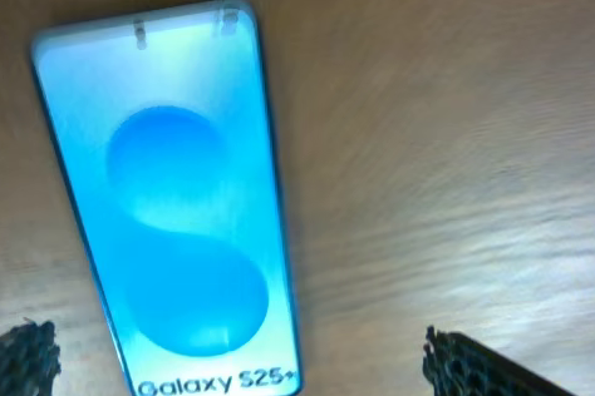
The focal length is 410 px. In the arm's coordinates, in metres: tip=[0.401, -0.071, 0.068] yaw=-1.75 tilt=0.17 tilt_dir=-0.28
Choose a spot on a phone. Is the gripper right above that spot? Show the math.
Phone: pixel (151, 75)
Spot straight below the gripper: (245, 246)
Error right in the picture ≈ -0.032 m
Error up in the picture ≈ 0.062 m
Picture right, in the arm's axes = (cos(yaw), sin(yaw)) = (cos(-1.75), sin(-1.75)) = (-0.178, -0.984)
Picture up, in the arm's axes = (-sin(yaw), cos(yaw)) = (0.984, -0.178)
Move = error right * picture right + error up * picture up = -0.032 * (-0.178, -0.984) + 0.062 * (0.984, -0.178) = (0.067, 0.020) m
Goal = tip + move = (0.401, -0.071) + (0.067, 0.020) = (0.468, -0.051) m
Length of the move = sqrt(0.067^2 + 0.020^2) = 0.070 m
Lined up (within 0.02 m)? 0.070 >= 0.02, so no
